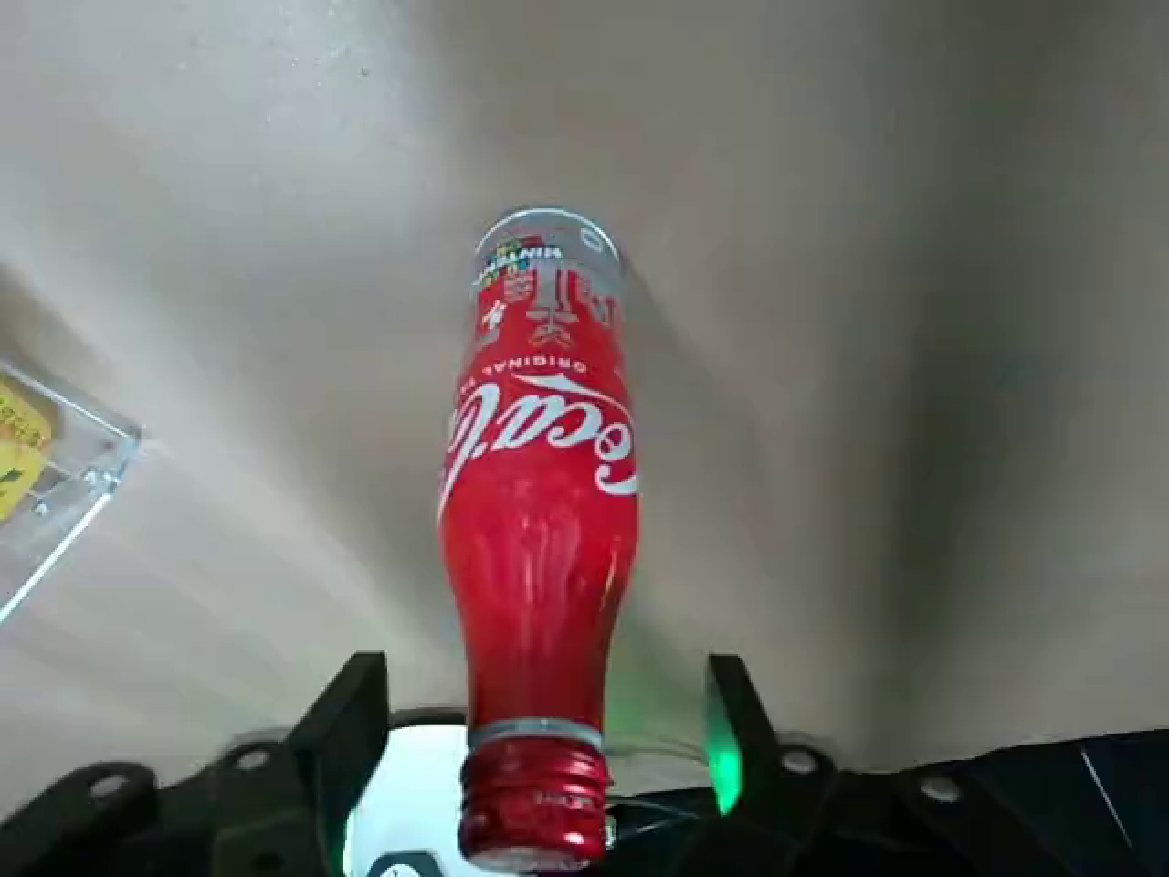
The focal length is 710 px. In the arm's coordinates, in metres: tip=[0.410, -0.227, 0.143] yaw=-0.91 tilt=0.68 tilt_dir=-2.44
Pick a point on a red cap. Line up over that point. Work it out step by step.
Red cap: pixel (534, 804)
Going straight down, the gripper lands at: (557, 293)
Error right in the picture ~ -0.002 m
Error up in the picture ~ 0.013 m (measured parallel to the ground, though from here the point appears below the landing spot)
Picture right, in the arm's axes = (cos(yaw), sin(yaw)) = (cos(-0.91), sin(-0.91)) = (0.614, -0.790)
Picture up, in the arm's axes = (-sin(yaw), cos(yaw)) = (0.790, 0.614)
Move = error right * picture right + error up * picture up = -0.002 * (0.614, -0.790) + 0.013 * (0.790, 0.614) = (0.009, 0.010) m
Goal = tip + move = (0.410, -0.227) + (0.009, 0.010) = (0.419, -0.217) m
Length of the move = sqrt(0.009**2 + 0.010**2) = 0.013 m
Lined up before moving (within 0.02 m)? 0.013 < 0.02, so yes
